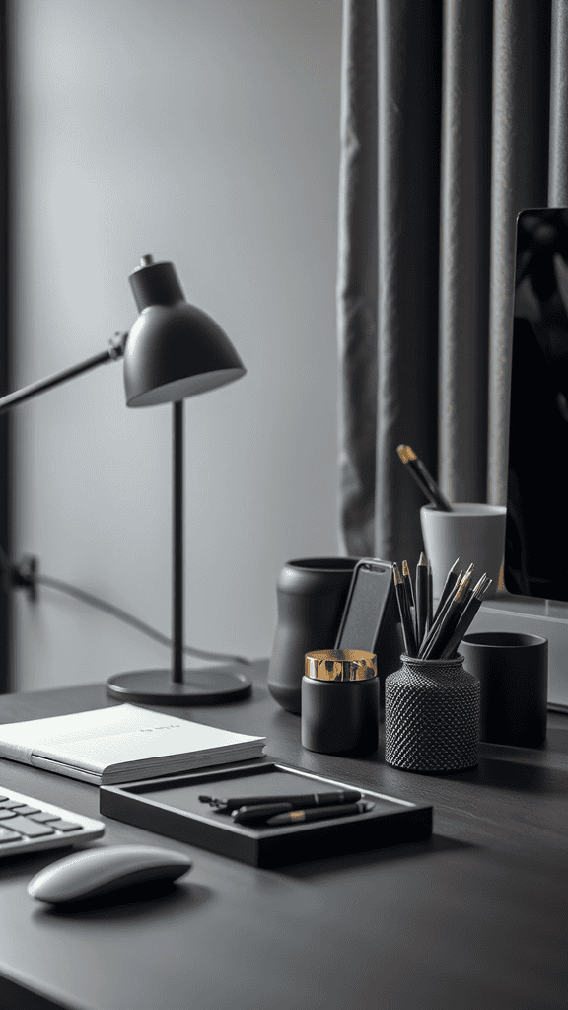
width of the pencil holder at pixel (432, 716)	0.07 m
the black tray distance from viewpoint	1.21 m
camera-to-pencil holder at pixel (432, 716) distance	1.42 m
